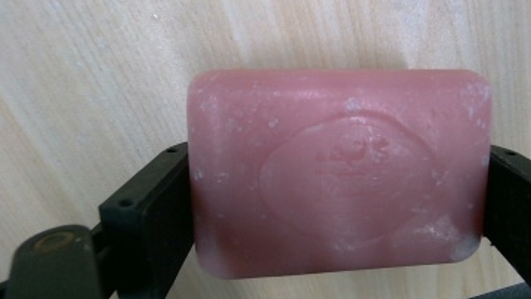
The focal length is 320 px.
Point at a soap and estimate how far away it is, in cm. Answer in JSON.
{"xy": [340, 156], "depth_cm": 7.5}
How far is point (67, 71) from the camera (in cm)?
10.8
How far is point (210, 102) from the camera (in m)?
0.071
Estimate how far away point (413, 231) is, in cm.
8.1
